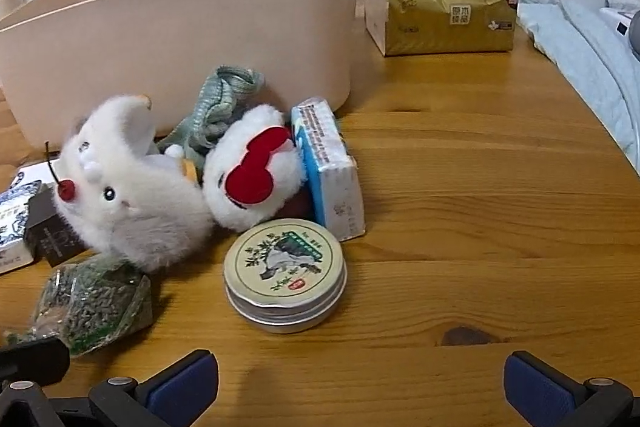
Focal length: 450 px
Operator: Edge to edge, how wide is the round tin located at (285, 273)? Give it in centimeters. Number only.
Robot: 5.1
Operator: How far apart, point to point, are the beige plastic bin located at (150, 23) and the round tin located at (285, 273)? Give it in centimeters. Number only.
Robot: 17.8
Operator: Of the round tin located at (285, 273) and the beige plastic bin located at (150, 23), which has the smaller depth?
Robot: round tin
Operator: How far off is the red bow located at (248, 186) from whoever took this picture? Give it in centimeters. Number only.
Robot: 19.0
